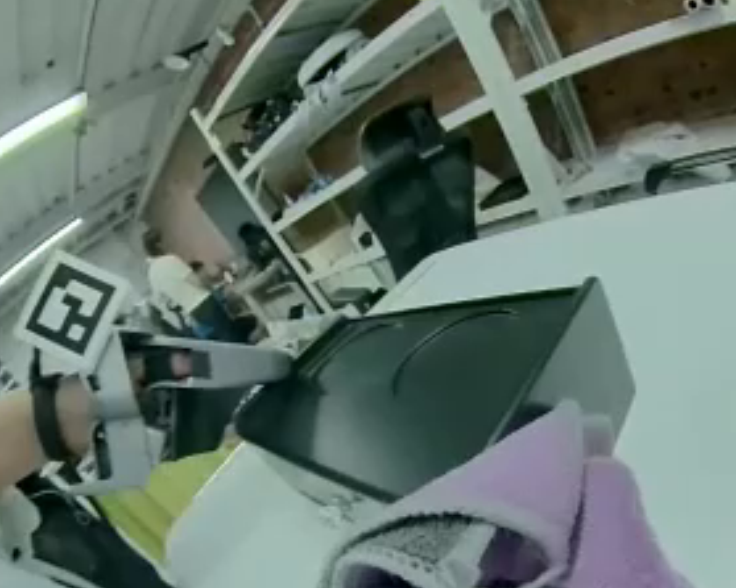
pixel 309,270 vs pixel 644,51 depth delta (m) ... 1.75
camera-to-pixel 663,48 distance (m) ... 1.42
dist pixel 120,180 to pixel 415,98 (m) ... 5.82
depth order pixel 389,233 vs pixel 120,180 - farther ... pixel 120,180
point-to-point distance pixel 644,51–pixel 389,233 (m) ... 1.50
depth at pixel 149,528 (m) ... 1.40
pixel 415,98 camera depth (m) ... 1.22
pixel 309,270 to pixel 149,528 dist (m) ... 2.17
